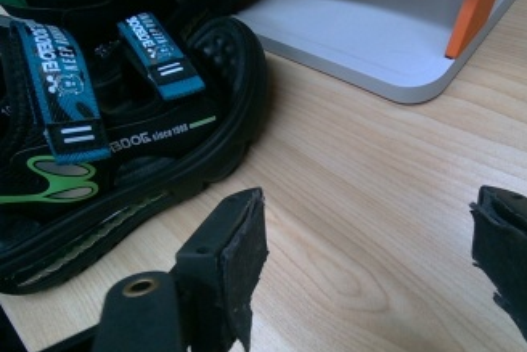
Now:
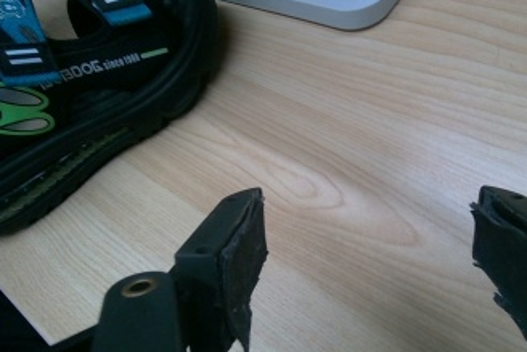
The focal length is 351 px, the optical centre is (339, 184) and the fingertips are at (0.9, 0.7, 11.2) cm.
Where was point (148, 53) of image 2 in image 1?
[197, 123]
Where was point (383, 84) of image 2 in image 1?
[436, 171]
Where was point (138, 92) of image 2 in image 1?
[183, 158]
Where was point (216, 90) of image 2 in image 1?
[259, 155]
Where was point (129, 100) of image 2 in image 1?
[173, 166]
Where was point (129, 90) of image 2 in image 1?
[174, 157]
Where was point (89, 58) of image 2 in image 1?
[139, 131]
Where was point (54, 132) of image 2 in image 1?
[97, 197]
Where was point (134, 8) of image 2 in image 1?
[188, 81]
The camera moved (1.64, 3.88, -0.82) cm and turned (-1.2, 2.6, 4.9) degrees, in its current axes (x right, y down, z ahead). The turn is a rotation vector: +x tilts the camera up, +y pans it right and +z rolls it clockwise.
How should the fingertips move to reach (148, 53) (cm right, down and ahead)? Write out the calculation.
Same point in image 1: (197, 123)
Lens distortion: small
With the camera's turn undone = (197, 123) rotated by (1.2, -2.6, -4.9) degrees = (172, 127)
Disparity in y = 127 − 53 = 74 px
Pixels from centre = 127 − 184 = -57 px
Depth = (focal length × move down − pixels from centre × move ahead) ÷ disparity = (351 × 3.88 − (-57) × (-0.82)) ÷ 74 = (1361.88 − 46.74) ÷ 74 = 1315.14 ÷ 74 = 17.8 cm
Right of the camera ≈ -9.9 cm
Down from the camera ≈ -6.7 cm
From the fingertips = (right, down, depth) − fingertips = (-9.9, -6.7, 17.8) − (0.9, 0.7, 11.2) = (-10.8, -7.4, 6.6) cm
Would the fingertips close on that exact spot? no
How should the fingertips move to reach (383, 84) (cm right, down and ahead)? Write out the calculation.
Same point in image 1: (436, 171)
Lens distortion: small
With the camera's turn undone = (436, 171) rotated by (1.2, -2.6, -4.9) degrees = (417, 156)
Disparity in y = 156 − 84 = 72 px
Pixels from centre = 156 − 184 = -28 px
Depth = (focal length × move down − pixels from centre × move ahead) ÷ disparity = (351 × 3.88 − (-28) × (-0.82)) ÷ 72 = (1361.88 − 22.96) ÷ 72 = 1338.92 ÷ 72 = 18.6 cm
Right of the camera = (x − centre x) × depth ÷ focal length = (383 − 339) × 18.6 ÷ 351 = 2.3 cm
Down from the camera = (y − centre y) × depth ÷ focal length = (84 − 184) × 18.6 ÷ 351 = -5.3 cm
From the fingertips = (right, down, depth) − fingertips = (2.3, -5.3, 18.6) − (0.9, 0.7, 11.2) = (1.4, -6.0, 7.4) cm
Would the fingertips close on that exact spot? no
